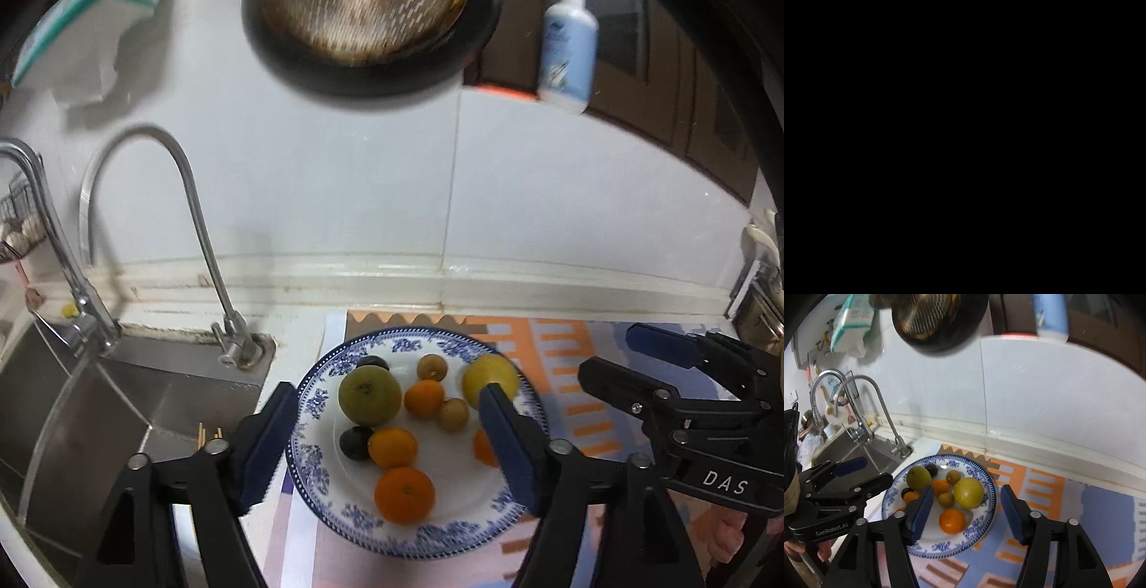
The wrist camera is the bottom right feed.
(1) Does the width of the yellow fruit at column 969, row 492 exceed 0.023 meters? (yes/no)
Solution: yes
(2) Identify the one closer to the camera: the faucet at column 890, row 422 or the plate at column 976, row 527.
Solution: the plate
